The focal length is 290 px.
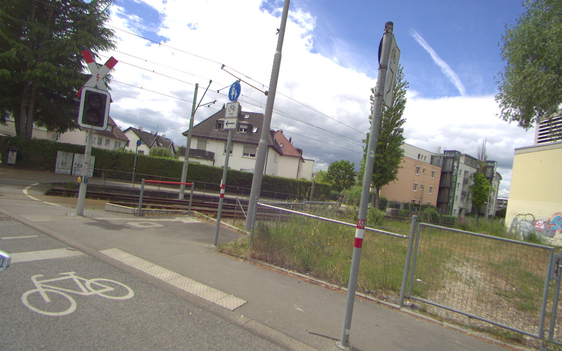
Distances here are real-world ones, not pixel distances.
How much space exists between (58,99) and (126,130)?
4814 centimetres

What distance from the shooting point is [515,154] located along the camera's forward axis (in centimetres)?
2424

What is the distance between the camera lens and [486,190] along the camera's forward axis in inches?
2413

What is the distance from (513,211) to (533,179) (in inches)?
114

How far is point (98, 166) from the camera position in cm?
1949

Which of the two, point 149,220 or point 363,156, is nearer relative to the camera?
point 149,220

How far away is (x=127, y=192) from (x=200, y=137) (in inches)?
844

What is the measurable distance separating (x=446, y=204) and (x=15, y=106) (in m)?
58.9

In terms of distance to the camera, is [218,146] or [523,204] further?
[218,146]

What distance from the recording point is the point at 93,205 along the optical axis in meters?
10.8

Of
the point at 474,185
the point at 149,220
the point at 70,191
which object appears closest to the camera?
the point at 149,220

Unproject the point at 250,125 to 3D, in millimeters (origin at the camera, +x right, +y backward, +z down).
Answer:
(-4184, -38631, -7463)

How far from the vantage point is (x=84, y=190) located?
51.8 feet

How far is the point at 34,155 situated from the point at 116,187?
561 centimetres

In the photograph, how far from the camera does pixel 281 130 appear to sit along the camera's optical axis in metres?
59.8

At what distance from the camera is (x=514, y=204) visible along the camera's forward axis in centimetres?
2368

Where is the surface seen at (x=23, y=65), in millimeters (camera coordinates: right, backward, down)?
(-15370, -17154, -6751)

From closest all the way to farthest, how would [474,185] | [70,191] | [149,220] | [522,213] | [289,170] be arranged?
[149,220]
[70,191]
[522,213]
[289,170]
[474,185]

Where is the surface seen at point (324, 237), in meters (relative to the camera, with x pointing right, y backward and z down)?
(0.96, -6.53, 1.19)

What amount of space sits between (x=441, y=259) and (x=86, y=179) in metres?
19.8

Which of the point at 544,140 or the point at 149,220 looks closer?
the point at 149,220

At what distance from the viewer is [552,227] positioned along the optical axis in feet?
65.0

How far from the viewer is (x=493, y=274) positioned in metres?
6.44
